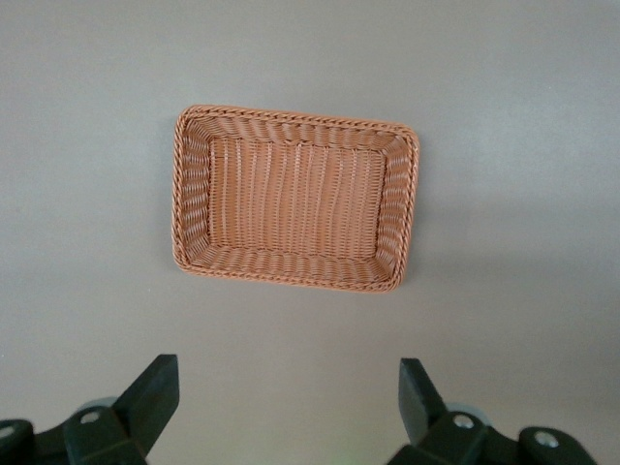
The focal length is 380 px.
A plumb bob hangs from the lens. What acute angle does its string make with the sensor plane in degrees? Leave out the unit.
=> 82
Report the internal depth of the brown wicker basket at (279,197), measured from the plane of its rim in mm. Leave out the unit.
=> 58
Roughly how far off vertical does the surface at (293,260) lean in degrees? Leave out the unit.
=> 25
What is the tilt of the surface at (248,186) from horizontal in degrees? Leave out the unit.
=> 1
